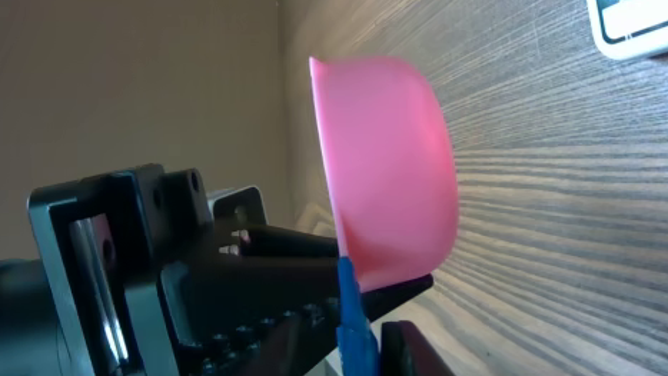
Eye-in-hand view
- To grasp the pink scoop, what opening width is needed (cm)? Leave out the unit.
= 3.6
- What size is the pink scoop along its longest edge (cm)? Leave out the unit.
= 6.6
